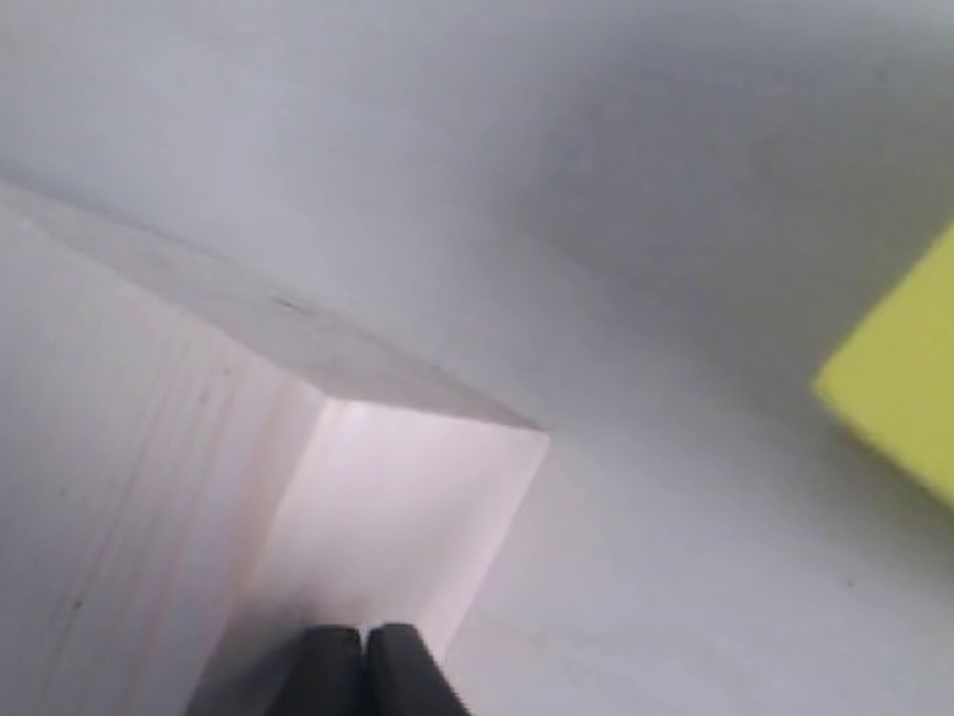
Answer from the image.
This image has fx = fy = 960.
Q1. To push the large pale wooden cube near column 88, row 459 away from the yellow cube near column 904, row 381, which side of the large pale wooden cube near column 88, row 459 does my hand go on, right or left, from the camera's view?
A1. Right

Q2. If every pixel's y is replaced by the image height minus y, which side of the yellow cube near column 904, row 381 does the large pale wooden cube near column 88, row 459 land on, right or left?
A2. Left

